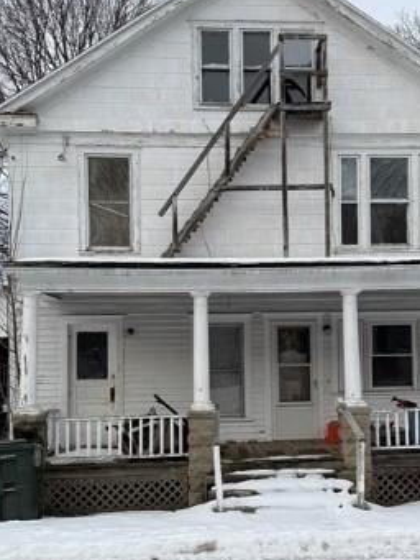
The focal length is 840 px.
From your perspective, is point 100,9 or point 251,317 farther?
point 100,9

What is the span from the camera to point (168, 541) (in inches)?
373

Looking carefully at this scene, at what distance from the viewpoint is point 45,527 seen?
1073cm

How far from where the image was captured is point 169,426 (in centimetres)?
1338

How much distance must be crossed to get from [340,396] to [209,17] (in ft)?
23.9

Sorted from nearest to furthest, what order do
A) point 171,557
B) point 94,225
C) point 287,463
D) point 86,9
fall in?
point 171,557
point 287,463
point 94,225
point 86,9

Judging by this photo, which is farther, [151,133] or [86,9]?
[86,9]

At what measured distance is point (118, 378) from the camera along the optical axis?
14.8m

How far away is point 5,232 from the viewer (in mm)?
26780

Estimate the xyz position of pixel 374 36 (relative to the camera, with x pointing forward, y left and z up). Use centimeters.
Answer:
(1547, -301, 439)

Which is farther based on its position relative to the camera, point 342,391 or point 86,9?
point 86,9

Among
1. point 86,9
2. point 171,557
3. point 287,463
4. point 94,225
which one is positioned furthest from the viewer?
point 86,9

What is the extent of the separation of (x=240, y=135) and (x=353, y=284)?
3.92m

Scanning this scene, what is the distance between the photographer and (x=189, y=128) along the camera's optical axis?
15239 millimetres

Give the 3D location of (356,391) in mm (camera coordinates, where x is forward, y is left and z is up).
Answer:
(12674, -2263, -1721)

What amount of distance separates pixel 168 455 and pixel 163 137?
226 inches

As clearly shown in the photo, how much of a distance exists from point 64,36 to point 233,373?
18.7 m

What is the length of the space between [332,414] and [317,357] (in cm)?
108

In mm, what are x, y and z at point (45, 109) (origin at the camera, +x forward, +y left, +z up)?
(15034, 2865, 2953)

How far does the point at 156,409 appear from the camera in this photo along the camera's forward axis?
1453 cm

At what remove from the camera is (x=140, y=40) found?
50.3 ft

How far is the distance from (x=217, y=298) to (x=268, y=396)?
6.61 ft

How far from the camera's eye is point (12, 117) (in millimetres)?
14806
